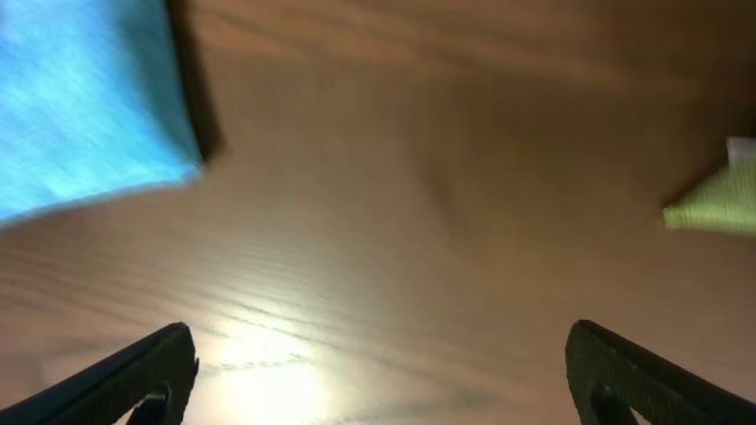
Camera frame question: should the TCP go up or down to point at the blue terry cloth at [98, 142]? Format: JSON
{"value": "up"}
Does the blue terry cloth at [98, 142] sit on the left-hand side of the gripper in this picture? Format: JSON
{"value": true}
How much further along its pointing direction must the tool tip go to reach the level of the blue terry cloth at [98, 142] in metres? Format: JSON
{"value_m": 0.132}
